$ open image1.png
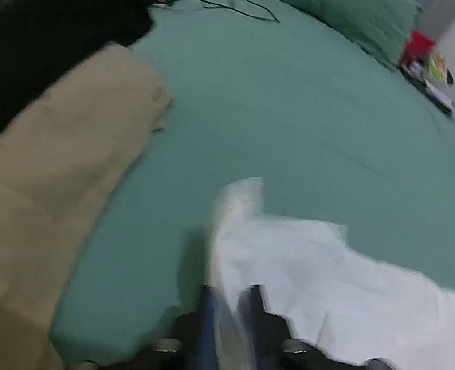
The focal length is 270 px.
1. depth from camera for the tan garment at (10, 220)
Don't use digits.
Eighty-seven millimetres.
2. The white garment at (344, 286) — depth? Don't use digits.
One hundred seventy-four millimetres.
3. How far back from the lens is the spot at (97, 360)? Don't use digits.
One hundred two millimetres.
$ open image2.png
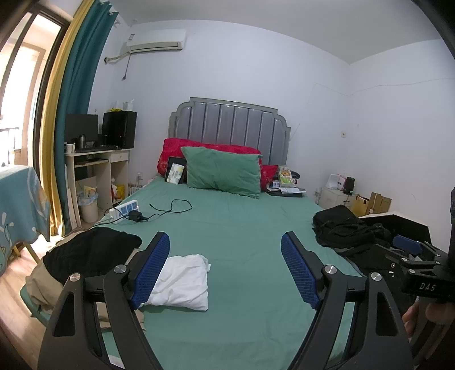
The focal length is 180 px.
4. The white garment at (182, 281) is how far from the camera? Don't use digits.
Four hundred fourteen millimetres.
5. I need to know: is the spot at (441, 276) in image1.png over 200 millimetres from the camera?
Yep.
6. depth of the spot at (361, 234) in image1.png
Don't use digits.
Two hundred twenty-three millimetres.
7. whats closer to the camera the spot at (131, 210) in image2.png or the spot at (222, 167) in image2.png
The spot at (131, 210) in image2.png.
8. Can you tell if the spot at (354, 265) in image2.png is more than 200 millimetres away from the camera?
Yep.
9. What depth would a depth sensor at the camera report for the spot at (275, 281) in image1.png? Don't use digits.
One hundred sixty millimetres.
